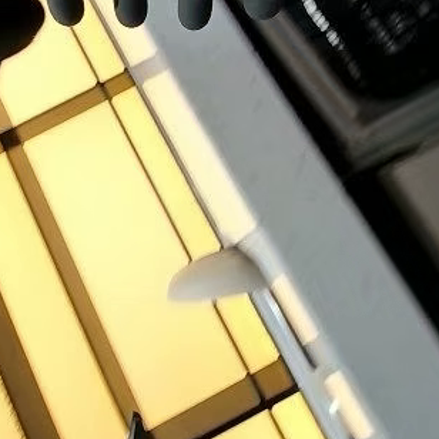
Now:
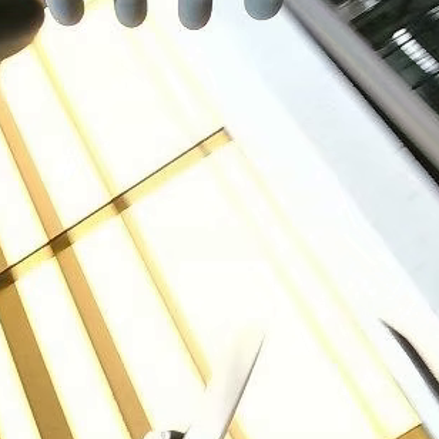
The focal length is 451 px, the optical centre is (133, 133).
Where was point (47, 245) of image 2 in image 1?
out of view
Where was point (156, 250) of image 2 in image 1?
[47, 195]
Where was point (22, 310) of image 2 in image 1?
out of view
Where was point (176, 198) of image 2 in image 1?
[72, 143]
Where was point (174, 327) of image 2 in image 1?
[60, 271]
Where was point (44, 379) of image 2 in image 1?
out of view
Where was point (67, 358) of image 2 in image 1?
out of view
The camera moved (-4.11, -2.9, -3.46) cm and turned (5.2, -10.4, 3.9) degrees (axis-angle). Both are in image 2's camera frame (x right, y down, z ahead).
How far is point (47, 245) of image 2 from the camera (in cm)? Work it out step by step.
In image 1: out of view, so can't triangulate
Estimated depth: about 96.6 cm
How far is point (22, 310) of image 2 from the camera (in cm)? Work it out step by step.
In image 1: out of view, so can't triangulate
Estimated depth: about 95.3 cm
